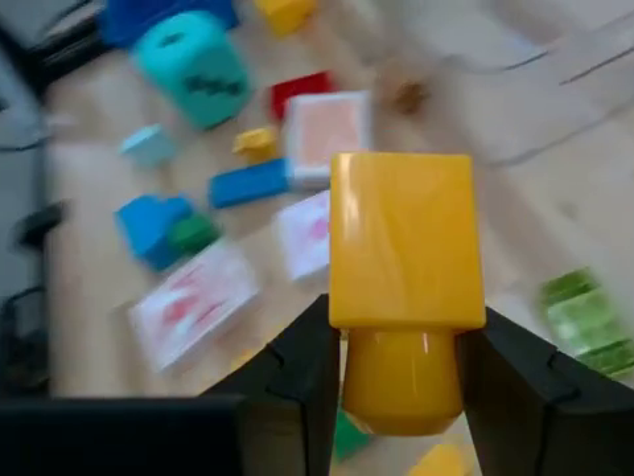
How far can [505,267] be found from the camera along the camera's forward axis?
289 millimetres

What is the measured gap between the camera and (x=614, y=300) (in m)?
0.254

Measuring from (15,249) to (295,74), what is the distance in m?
0.346

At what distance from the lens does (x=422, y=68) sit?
0.404 m

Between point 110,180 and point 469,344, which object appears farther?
point 110,180

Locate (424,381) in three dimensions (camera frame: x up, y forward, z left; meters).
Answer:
(-0.029, 0.086, -0.022)

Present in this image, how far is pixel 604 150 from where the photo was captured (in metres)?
0.302

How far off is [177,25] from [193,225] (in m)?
0.206

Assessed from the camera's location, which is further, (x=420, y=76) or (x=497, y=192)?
(x=420, y=76)

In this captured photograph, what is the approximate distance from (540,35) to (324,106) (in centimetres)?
20.9

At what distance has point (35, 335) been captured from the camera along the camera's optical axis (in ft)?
1.249

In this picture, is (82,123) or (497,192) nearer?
(497,192)

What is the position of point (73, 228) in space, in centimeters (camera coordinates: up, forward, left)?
(1.0, 46.6, 24.9)

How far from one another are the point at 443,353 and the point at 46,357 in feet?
1.279

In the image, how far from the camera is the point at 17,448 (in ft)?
0.127

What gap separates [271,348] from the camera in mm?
77

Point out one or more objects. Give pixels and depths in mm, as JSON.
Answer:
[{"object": "yellow brick", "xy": [407, 251], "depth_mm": 90}]

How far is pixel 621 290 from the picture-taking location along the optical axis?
255 mm
